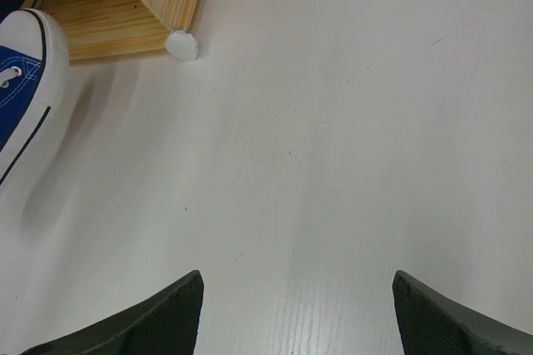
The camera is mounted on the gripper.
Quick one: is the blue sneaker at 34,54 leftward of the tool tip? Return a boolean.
True

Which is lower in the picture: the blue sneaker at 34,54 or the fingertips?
The fingertips.

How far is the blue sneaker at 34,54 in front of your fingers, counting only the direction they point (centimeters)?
29.2 cm.

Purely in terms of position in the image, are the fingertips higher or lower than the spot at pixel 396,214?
Lower.

